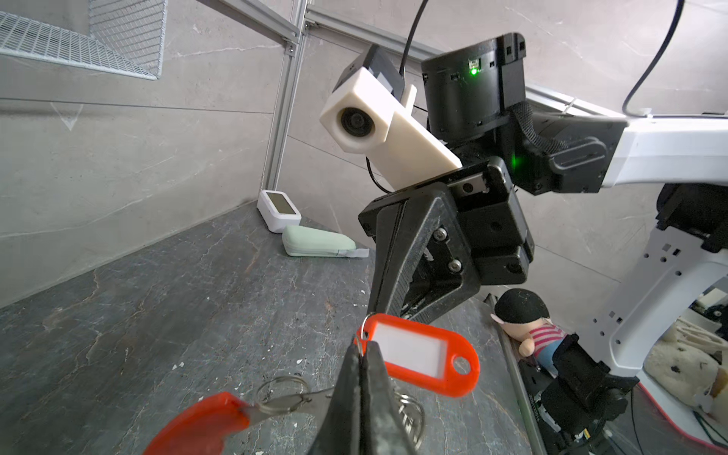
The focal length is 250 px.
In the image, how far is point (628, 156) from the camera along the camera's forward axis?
222 mm

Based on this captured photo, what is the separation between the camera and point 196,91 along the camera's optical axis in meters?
0.466

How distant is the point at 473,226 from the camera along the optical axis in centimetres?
15.3

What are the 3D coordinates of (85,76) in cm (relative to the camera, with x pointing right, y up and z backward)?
(-34.9, 16.2, -31.8)

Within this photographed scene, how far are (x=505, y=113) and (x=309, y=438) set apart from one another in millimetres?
377

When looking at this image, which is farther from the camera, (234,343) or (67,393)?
(234,343)

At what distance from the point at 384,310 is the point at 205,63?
541mm

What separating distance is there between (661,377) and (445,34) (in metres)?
0.915

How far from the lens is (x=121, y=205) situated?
1.351 feet

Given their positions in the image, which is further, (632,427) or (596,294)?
(596,294)

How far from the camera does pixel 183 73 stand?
16.93 inches

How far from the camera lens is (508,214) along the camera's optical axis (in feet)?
0.463

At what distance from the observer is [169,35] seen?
0.389m

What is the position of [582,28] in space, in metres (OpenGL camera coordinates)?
(0.449, 0.357, -0.519)

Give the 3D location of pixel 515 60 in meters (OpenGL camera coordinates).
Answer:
(0.113, 0.108, -0.189)

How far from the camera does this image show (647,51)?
0.505m

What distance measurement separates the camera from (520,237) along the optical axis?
0.468ft

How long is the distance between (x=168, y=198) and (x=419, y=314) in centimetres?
54.6

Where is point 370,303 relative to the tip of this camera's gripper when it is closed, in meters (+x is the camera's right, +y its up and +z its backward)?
(0.004, 0.010, -0.032)

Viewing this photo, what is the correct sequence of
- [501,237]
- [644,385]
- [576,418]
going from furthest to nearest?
1. [644,385]
2. [576,418]
3. [501,237]

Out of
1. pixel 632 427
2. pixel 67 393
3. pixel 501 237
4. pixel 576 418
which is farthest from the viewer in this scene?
pixel 632 427

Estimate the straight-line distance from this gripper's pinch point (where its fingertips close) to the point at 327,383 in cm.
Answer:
31.9

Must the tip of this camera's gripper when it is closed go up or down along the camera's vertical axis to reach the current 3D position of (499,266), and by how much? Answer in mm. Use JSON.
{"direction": "up", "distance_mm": 23}

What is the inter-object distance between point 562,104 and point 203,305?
0.776m

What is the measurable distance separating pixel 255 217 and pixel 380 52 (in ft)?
1.966

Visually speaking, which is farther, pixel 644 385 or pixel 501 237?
pixel 644 385

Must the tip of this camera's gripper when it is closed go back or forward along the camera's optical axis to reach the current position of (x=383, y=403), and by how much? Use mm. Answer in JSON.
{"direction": "back", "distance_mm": 28}
